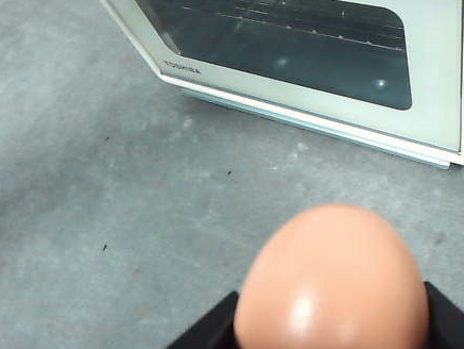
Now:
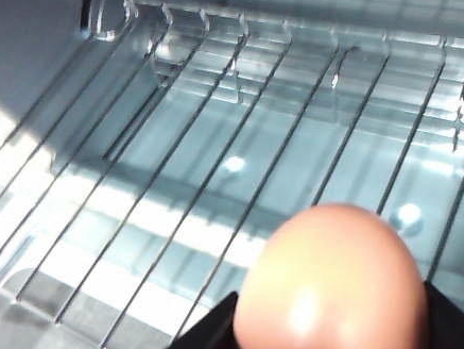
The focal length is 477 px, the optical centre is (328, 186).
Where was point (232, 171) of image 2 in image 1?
[283, 66]
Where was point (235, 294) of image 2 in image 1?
on the gripper
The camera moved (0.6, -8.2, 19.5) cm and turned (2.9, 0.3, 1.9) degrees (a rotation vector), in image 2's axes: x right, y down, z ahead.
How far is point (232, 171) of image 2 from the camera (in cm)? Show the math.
Same point in image 1: (283, 66)
Lens distortion: small
Corrected for the turn = (283, 66) rotated by (-2.9, -0.3, -1.9) degrees = (277, 93)
Parallax in y = 93 - 171 = -78 px
Pixels from centre = 93 - 186 = -93 px
Depth = (focal length * move down - pixels from centre * move ahead) / parallax = (477 * (-8.2) - (-93) * 19.5) / (-78) = (-3911.4 - (-1813.5)) / (-78) = -2097.9 / (-78) = 26.9 cm
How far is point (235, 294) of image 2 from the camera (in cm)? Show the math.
Same point in image 1: it moves with the camera, so can't triangulate
Depth by eye: about 11.8 cm
